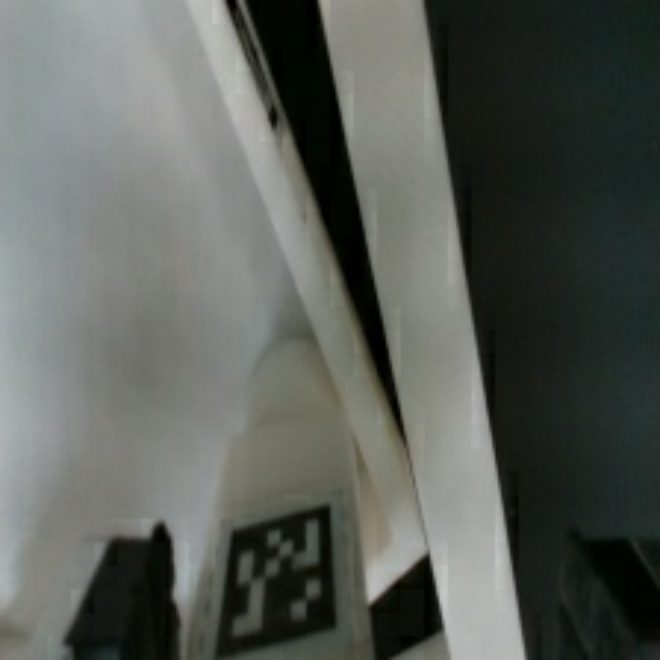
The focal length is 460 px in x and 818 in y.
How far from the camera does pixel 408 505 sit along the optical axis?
4.88 inches

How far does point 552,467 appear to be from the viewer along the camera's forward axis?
157mm

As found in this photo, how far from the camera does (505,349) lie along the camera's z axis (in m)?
0.147

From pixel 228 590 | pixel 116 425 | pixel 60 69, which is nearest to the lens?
pixel 228 590

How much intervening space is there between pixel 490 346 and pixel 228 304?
3.22 inches

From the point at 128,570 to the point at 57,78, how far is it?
88 mm

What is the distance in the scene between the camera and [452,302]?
0.367 feet

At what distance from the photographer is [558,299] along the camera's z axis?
5.70 inches

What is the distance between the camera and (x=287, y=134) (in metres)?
0.127

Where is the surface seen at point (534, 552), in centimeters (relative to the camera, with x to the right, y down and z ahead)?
(7.0, 4.5, 16.4)

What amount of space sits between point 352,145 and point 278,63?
34mm

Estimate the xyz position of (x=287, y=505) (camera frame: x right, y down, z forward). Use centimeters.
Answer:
(-1.0, 2.2, 9.9)

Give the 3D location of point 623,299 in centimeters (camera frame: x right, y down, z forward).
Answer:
(9.0, -0.4, 14.6)

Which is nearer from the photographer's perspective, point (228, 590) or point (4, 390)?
point (228, 590)

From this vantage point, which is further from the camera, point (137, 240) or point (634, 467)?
point (634, 467)

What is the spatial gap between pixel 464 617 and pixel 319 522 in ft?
0.195

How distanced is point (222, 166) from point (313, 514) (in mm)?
65

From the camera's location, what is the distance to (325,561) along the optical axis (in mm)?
87

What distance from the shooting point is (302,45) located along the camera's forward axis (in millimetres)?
126

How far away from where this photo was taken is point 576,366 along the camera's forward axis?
0.150 meters

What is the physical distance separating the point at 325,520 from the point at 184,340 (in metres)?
0.067

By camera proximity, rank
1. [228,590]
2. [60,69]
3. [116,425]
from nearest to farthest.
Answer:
1. [228,590]
2. [60,69]
3. [116,425]

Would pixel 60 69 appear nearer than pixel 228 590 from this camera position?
No
